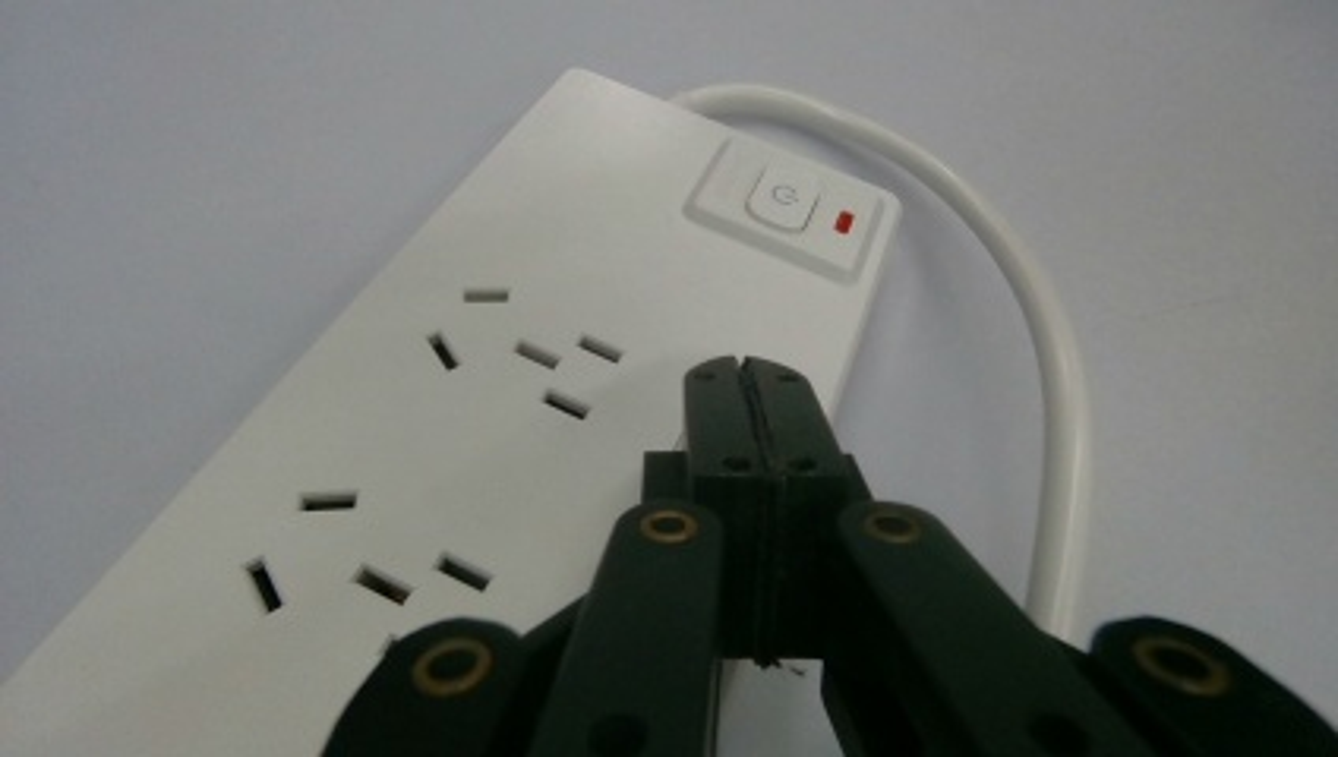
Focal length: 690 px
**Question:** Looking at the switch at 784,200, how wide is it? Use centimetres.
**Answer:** 1.3 centimetres

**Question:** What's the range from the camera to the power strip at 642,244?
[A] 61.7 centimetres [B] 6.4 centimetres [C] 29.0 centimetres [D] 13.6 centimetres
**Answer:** [D] 13.6 centimetres

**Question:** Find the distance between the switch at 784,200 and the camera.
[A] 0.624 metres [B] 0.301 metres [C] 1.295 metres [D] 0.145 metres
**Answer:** [D] 0.145 metres

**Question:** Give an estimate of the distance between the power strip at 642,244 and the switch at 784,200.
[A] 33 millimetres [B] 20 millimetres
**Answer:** [A] 33 millimetres

